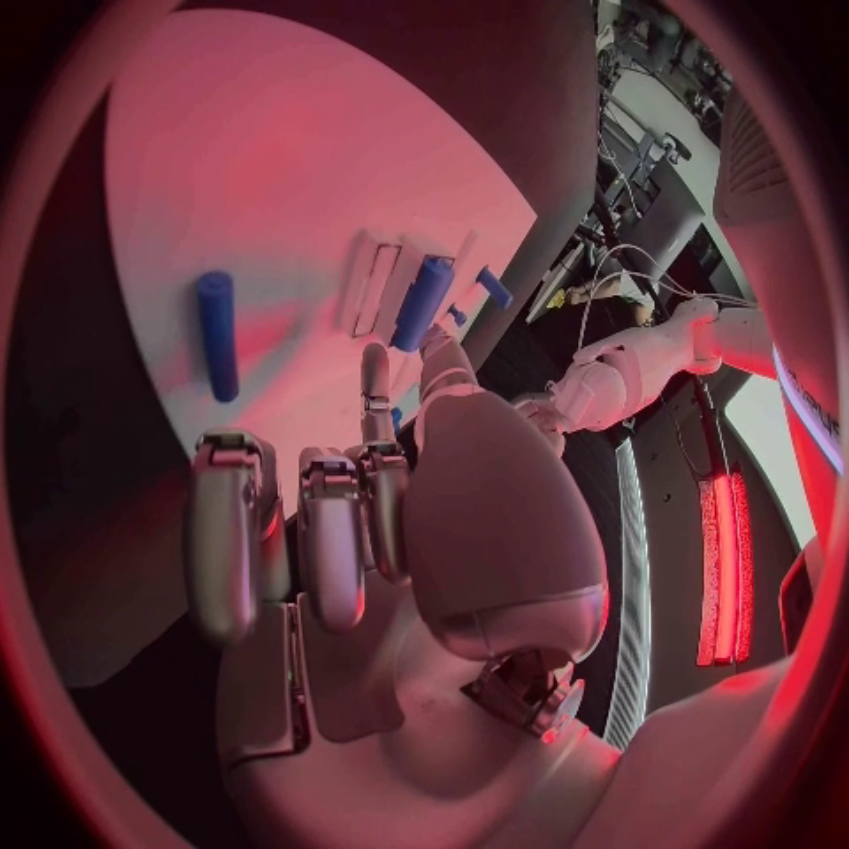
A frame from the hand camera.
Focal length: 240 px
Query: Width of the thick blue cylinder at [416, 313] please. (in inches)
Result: 0.9 in
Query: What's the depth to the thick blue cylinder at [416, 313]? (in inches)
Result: 6.1 in
